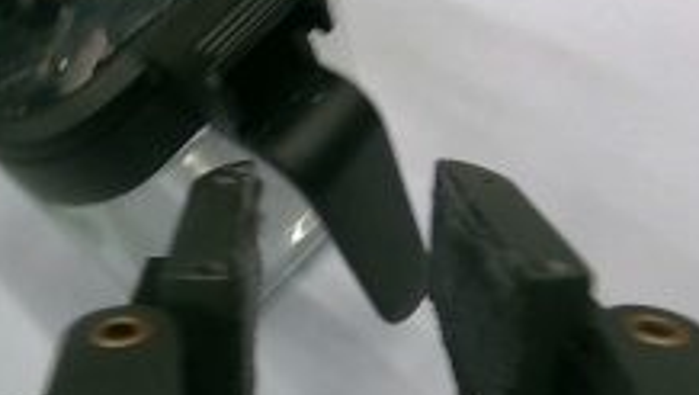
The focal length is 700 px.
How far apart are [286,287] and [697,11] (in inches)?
5.40

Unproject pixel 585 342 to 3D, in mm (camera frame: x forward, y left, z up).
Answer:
(75, -24, -15)

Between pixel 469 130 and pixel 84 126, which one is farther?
pixel 469 130

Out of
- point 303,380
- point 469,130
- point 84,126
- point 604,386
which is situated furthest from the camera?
point 469,130

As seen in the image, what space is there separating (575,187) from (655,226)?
0.020 meters

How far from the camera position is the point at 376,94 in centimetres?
20.5

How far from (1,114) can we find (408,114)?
0.387 ft

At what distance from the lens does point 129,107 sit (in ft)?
0.341

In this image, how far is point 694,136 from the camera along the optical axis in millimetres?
180

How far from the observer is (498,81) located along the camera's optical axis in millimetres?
200

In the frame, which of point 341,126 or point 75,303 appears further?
point 75,303

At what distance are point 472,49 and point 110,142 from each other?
0.131 m

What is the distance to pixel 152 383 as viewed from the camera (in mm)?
61

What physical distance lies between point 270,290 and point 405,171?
0.158 feet

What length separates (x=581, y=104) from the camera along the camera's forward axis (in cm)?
19.1

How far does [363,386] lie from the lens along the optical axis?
160 mm

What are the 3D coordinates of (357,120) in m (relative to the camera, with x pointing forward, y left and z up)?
(0.110, -0.001, 0.012)

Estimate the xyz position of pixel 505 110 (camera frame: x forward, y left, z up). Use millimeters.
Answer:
(194, -42, 24)

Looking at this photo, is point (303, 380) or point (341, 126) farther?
point (303, 380)

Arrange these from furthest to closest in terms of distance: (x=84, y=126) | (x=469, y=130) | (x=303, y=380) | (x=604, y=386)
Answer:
1. (x=469, y=130)
2. (x=303, y=380)
3. (x=84, y=126)
4. (x=604, y=386)

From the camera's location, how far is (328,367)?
164mm

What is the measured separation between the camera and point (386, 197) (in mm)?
121
